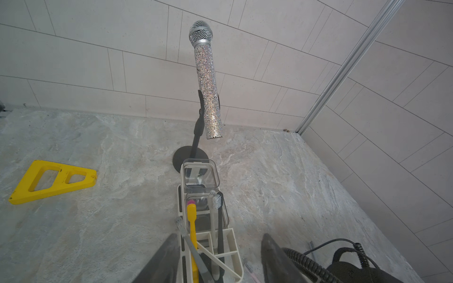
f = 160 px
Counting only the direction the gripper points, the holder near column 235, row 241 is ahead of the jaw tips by 0.10 m.
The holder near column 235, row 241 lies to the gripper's right.
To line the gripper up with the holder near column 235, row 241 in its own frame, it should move 0.02 m to the right and 0.16 m down.
